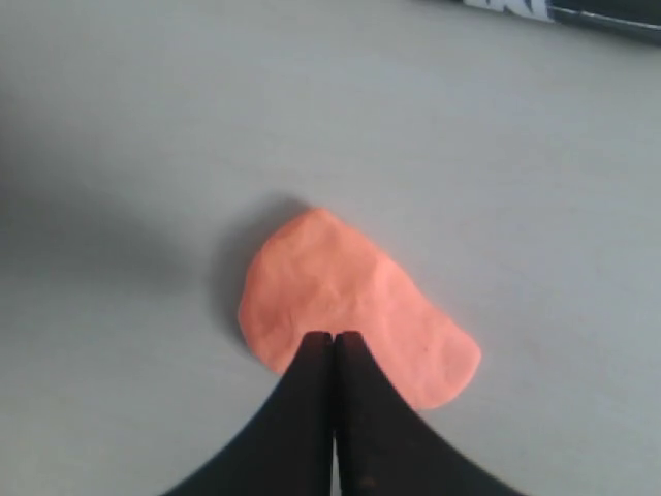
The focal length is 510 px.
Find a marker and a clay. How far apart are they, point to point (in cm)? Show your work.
Marker: at (630, 18), depth ≈ 13.2 cm
Clay: at (317, 276), depth ≈ 14.5 cm
Gap across the image ≈ 10.5 cm
Depth gap = 14.5 - 13.2 = 1.3 cm
Total distance = √(gap across the image² + depth gap²) = √(10.5² + 1.3²) = 10.6 cm
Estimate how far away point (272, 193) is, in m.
0.15
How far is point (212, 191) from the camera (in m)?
0.16
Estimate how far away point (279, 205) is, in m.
0.15
